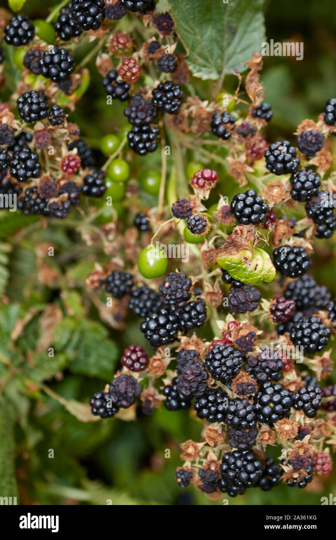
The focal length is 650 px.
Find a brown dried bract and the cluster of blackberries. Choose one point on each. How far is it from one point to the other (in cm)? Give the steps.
Brown dried bract: at (254, 79), depth ~ 33.6 cm
Cluster of blackberries: at (115, 397), depth ~ 31.5 cm
Gap across the image ~ 17.3 cm
Depth gap = 33.6 - 31.5 = 2.1 cm
Total distance = sqrt(gap across the image**2 + depth gap**2) = sqrt(17.3**2 + 2.1**2) = 17.4 cm
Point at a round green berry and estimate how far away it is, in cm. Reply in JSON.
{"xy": [153, 262], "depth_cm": 32.2}
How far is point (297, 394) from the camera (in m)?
0.298
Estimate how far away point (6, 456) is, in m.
0.381
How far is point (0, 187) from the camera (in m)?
0.348
